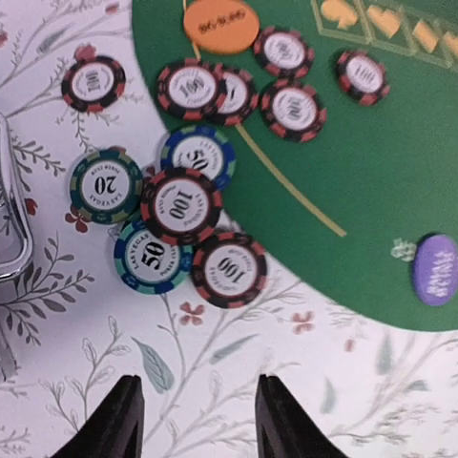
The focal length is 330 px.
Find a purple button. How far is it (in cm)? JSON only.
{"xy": [435, 262], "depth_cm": 17.4}
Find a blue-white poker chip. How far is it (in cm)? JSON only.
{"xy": [202, 148], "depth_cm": 17.1}
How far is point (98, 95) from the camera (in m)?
0.174
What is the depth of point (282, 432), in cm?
6.8
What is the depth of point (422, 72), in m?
0.194
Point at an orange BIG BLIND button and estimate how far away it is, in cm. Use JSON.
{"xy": [223, 28], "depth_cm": 18.1}
